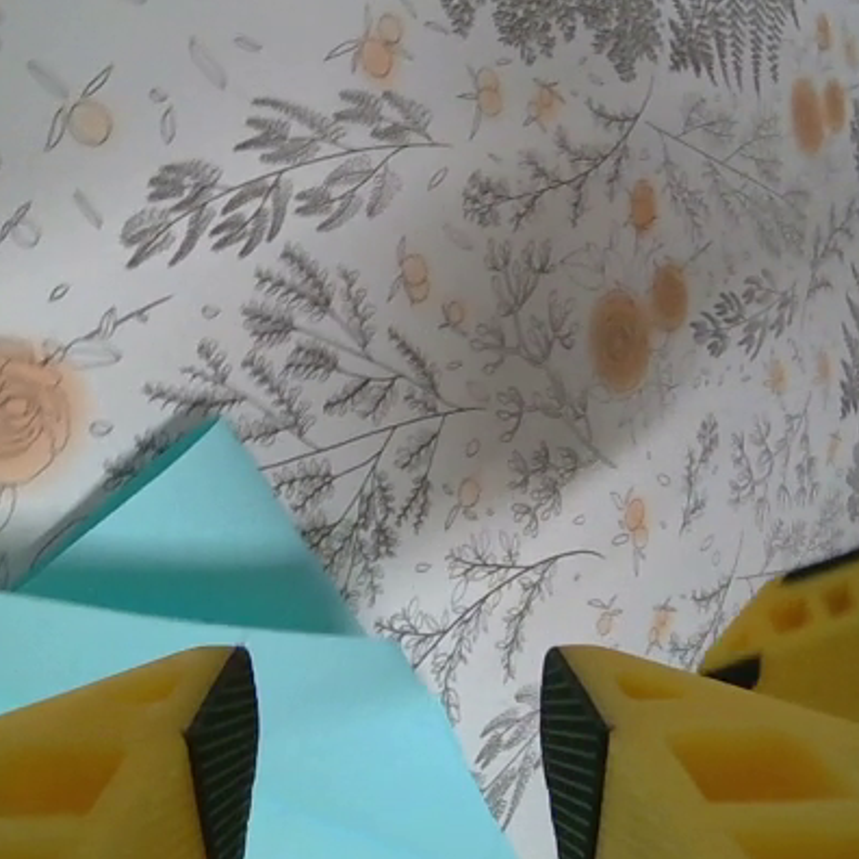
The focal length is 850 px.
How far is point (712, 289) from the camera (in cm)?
36.4
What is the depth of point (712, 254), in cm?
36.5
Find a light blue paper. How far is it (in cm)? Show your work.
Position in the image: (198, 545)
Edges: (187, 619), (213, 424)
Apparent size = sqrt((213 - 187)**2 + (619 - 424)**2) = 197 px
Physical size ~ 4.5 cm
Depth = focal length * physical size / apparent size = 850 * 4.5 / 197 = 19.4 cm
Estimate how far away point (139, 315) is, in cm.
18.8
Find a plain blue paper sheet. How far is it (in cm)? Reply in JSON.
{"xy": [367, 801], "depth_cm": 22.4}
